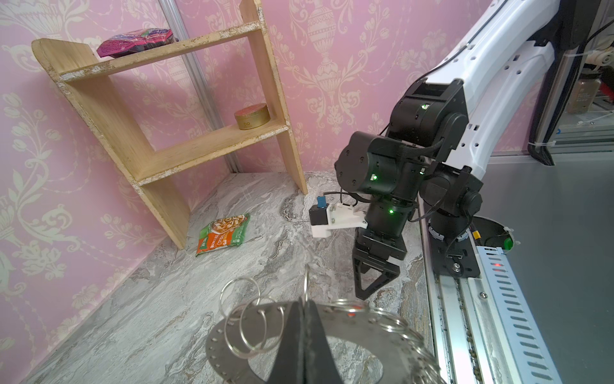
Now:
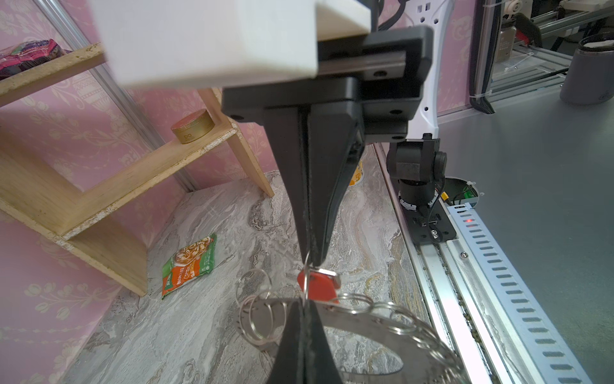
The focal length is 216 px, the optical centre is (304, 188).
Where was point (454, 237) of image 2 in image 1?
[476, 276]
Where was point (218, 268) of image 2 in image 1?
[247, 243]
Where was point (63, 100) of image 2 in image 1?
[158, 75]
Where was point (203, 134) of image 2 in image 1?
[260, 125]
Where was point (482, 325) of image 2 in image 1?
[486, 365]
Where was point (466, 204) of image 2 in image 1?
[498, 249]
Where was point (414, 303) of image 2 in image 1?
[421, 325]
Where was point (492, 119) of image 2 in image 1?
[550, 171]
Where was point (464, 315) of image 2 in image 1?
[470, 351]
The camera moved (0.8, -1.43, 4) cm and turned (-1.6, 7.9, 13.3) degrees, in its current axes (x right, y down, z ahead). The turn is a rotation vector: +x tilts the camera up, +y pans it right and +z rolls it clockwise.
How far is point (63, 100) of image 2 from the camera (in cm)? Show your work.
Match in image 1: (158, 75)
Lens distortion: small, but non-square pixels can throw off triangulation
Depth by eye ≈ 55.0 cm
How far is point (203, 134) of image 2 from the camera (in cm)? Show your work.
Match in image 1: (260, 125)
Lens distortion: small
Without the rotation = (260, 125) rotated by (1.6, -7.9, -13.3) degrees = (213, 132)
Disparity in x = 213 - 203 = 10 px
Pixels from centre = 213 - 304 = -91 px
Depth = (focal length * move right - pixels from centre * move ahead) / disparity = (216 * 0.8 - (-91) * 4) / 10 = (172.8 - (-364)) / 10 = 536.8 / 10 = 53.7 cm
